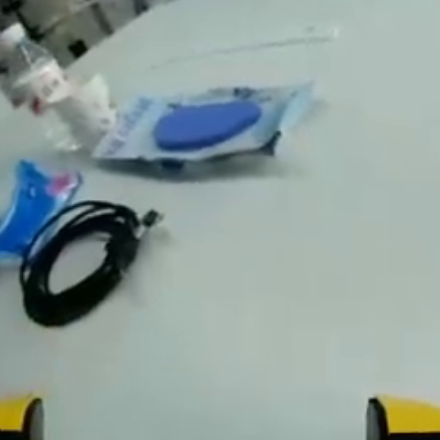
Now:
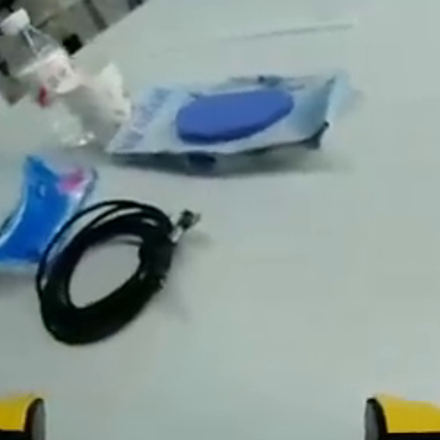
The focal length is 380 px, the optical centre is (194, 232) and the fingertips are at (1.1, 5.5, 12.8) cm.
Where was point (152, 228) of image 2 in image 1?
[121, 225]
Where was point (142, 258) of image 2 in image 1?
[108, 252]
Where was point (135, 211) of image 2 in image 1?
[109, 212]
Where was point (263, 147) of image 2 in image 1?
[224, 154]
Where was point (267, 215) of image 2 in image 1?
[224, 216]
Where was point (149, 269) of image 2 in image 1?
[113, 262]
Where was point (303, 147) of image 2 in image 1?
[261, 154]
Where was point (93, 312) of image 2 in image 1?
[63, 298]
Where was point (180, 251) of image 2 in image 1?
[144, 246]
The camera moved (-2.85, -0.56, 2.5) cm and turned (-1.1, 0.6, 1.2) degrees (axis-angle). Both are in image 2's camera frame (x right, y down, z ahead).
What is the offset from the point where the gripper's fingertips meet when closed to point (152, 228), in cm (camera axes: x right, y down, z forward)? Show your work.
Same point in image 1: (121, 225)
Lens distortion: small
With the camera's turn undone = (121, 225) rotated by (1.1, -0.6, -1.2) degrees = (117, 219)
Parallax in x = 117 − 152 = -35 px
Pixels from centre = 117 − 194 = -77 px
Depth = (focal length × move right − pixels from centre × move ahead) / parallax = (380 × (-2.85) − (-77) × 2.5) / (-35) = (-1083 − (-192.5)) / (-35) = -890.5 / (-35) = 25.4 cm
Right of the camera = (x − centre x) × depth / focal length = (152 − 194) × 25.4 / 380 = -2.8 cm
Down from the camera = (y − centre y) × depth / focal length = (228 − 232) × 25.4 / 380 = -0.3 cm
From the fingertips = (right, down, depth) − fingertips = (-2.8, -0.3, 25.4) − (1.1, 5.5, 12.8) = (-3.9, -5.8, 12.6) cm
Between the fingers? no
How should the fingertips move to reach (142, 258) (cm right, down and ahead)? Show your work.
Same point in image 1: (108, 252)
Lens distortion: small
With the camera's turn undone = (108, 252) rotated by (1.1, -0.6, -1.2) degrees = (104, 247)
Parallax in x = 104 − 142 = -38 px
Pixels from centre = 104 − 194 = -90 px
Depth = (focal length × move right − pixels from centre × move ahead) / parallax = (380 × (-2.85) − (-90) × 2.5) / (-38) = (-1083 − (-225)) / (-38) = -858 / (-38) = 22.6 cm
Right of the camera = (x − centre x) × depth / focal length = (142 − 194) × 22.6 / 380 = -3.1 cm
Down from the camera = (y − centre y) × depth / focal length = (258 − 232) × 22.6 / 380 = 1.5 cm
From the fingertips = (right, down, depth) − fingertips = (-3.1, 1.5, 22.6) − (1.1, 5.5, 12.8) = (-4.2, -4.0, 9.8) cm
Between the fingers? no
